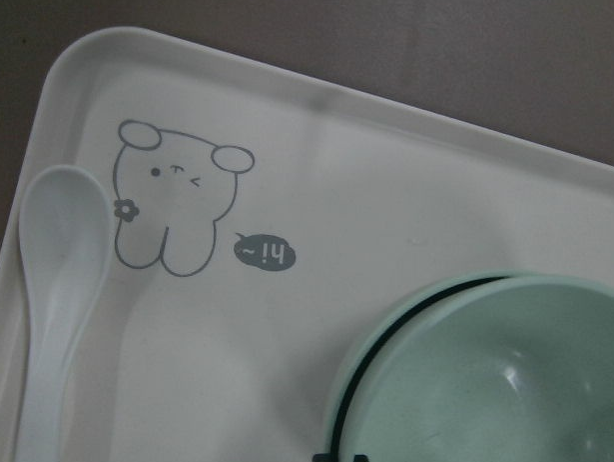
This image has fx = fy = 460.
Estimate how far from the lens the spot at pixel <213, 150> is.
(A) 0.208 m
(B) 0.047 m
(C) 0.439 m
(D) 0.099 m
A
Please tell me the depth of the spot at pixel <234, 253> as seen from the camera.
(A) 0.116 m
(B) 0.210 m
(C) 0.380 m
B
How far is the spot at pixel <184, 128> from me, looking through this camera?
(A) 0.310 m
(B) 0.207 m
B
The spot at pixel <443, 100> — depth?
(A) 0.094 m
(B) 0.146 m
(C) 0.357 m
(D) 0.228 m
D
